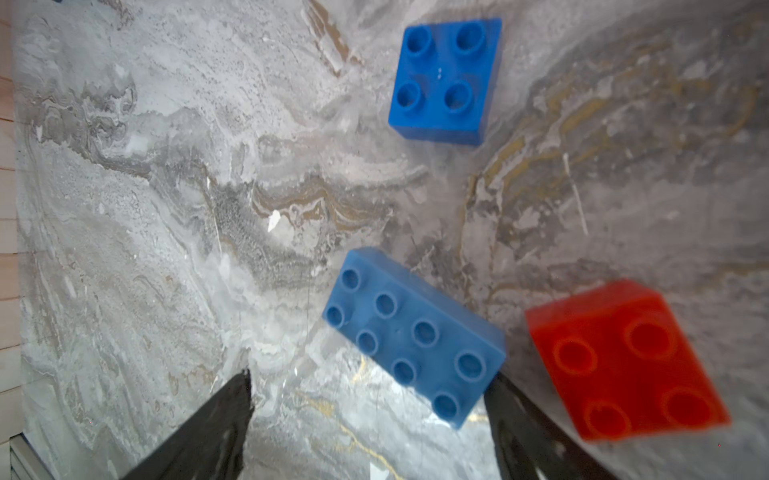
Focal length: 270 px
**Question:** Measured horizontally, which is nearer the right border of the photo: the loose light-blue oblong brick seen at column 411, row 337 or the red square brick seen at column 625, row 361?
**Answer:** The red square brick.

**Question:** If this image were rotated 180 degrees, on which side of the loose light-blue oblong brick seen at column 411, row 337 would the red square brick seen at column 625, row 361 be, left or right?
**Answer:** Left.

